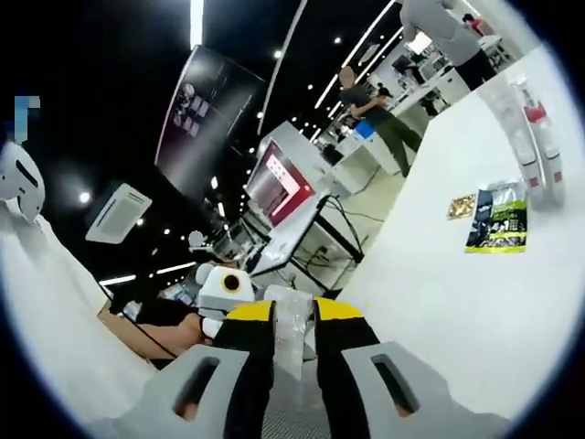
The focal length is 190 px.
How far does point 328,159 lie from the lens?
3.674 metres

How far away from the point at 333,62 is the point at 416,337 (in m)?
5.572

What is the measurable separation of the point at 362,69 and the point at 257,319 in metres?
6.577

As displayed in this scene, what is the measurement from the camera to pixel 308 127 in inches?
198.66

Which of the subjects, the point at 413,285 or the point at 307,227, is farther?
the point at 307,227

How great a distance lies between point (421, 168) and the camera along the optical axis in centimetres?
55.7

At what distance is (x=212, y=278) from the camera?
240mm

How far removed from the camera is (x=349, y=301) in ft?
1.309

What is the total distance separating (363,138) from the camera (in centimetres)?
286.4

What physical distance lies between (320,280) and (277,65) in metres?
3.369

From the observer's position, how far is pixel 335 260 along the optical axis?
2.224 meters

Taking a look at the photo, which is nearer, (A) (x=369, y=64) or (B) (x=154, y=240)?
(B) (x=154, y=240)

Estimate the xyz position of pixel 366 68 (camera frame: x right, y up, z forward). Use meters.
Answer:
(2.200, 4.484, 4.293)

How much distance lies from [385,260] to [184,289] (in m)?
5.358

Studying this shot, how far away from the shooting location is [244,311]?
88 millimetres

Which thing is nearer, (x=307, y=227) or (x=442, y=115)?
(x=307, y=227)

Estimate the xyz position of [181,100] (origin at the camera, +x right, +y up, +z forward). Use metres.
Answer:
(-0.422, 0.432, 0.535)
